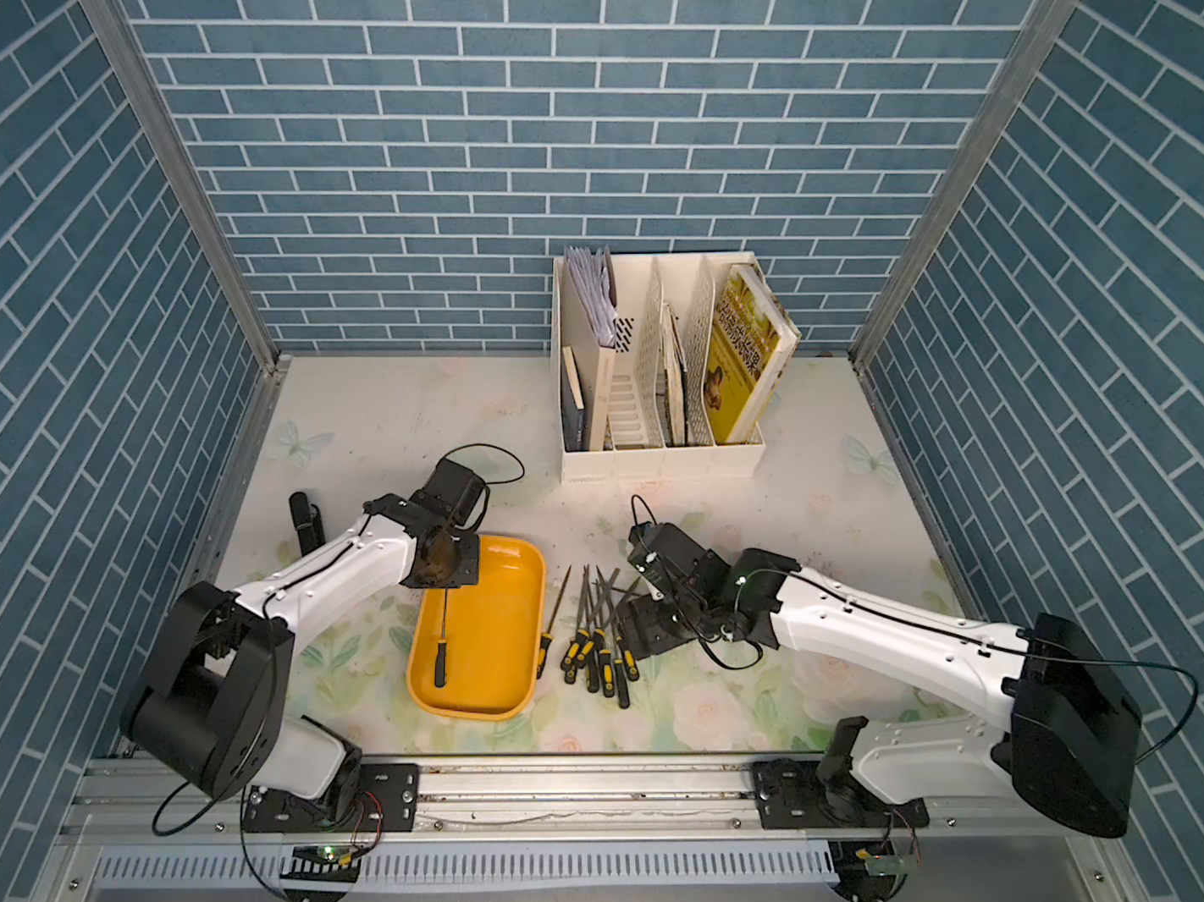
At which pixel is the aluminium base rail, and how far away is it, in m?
(657, 821), 0.741 m
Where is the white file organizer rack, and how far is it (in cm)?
(654, 377), 103.2 cm
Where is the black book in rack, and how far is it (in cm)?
(576, 420), 93.3 cm
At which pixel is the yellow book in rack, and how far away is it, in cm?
(753, 341), 94.1 cm
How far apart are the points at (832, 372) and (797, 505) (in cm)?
35.0
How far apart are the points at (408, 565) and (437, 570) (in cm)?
13.0
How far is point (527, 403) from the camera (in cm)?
115.3
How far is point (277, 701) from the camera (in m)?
0.45
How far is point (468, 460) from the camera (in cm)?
108.4
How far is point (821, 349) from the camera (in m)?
1.28
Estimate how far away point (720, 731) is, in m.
0.81
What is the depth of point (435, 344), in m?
1.26
